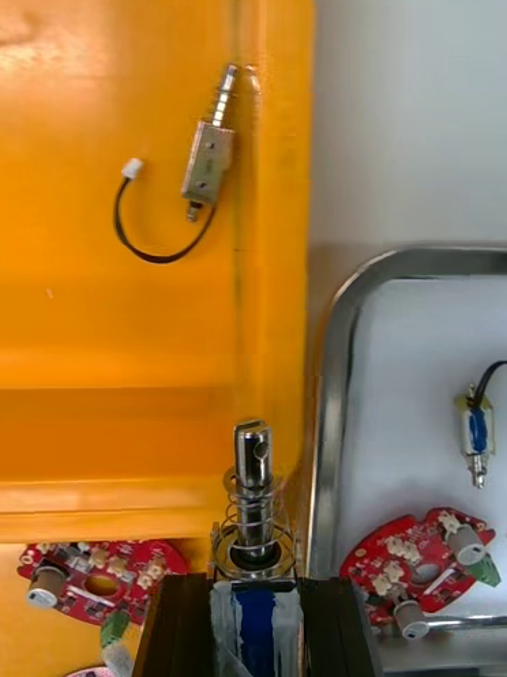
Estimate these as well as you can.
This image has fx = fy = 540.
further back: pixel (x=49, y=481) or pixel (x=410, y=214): pixel (x=410, y=214)
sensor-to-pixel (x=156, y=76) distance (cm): 20.9
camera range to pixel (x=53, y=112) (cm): 21.2
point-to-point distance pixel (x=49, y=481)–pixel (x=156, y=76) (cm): 16.1
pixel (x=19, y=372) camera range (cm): 25.3
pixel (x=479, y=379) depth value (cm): 26.5
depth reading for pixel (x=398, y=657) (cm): 31.1
